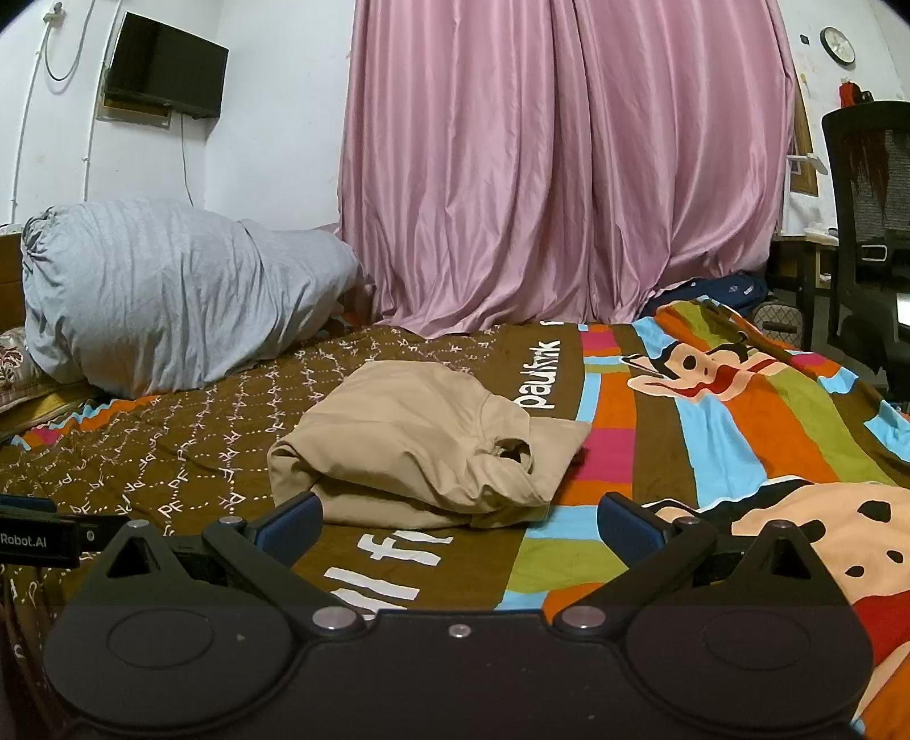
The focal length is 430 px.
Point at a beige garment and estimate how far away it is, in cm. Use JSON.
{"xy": [409, 445], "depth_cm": 33.9}
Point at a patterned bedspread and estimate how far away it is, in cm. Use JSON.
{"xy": [703, 412], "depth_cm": 54.7}
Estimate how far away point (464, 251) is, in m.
1.199
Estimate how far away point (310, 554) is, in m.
0.305
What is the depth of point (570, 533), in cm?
31.3
